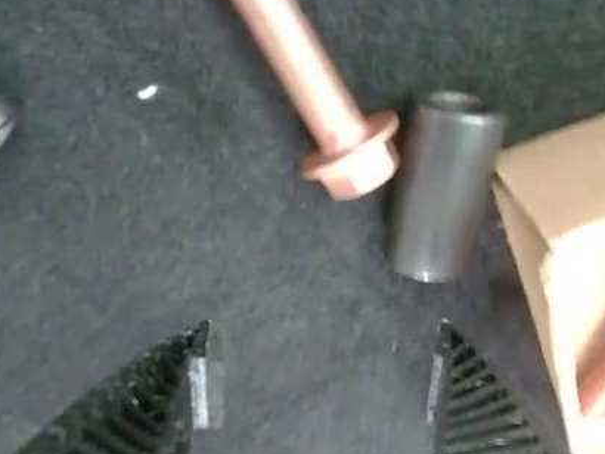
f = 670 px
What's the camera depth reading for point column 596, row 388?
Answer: 165 millimetres
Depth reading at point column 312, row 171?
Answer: 138 millimetres
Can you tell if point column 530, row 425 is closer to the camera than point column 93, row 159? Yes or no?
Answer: yes
